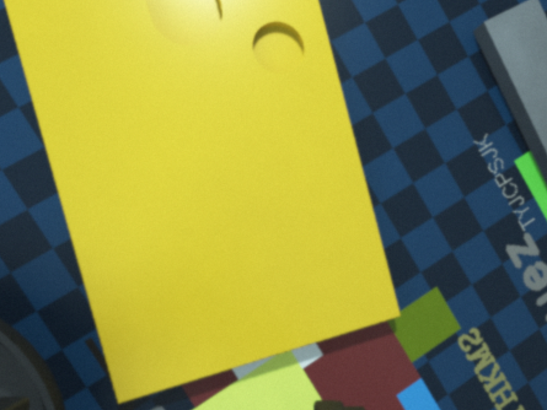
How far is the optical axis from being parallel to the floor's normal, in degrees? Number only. 9
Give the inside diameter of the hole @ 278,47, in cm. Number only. 2.2
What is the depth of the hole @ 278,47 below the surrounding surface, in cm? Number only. 0.4
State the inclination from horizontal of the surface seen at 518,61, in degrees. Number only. 0
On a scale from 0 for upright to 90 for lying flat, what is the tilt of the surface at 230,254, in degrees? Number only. 90
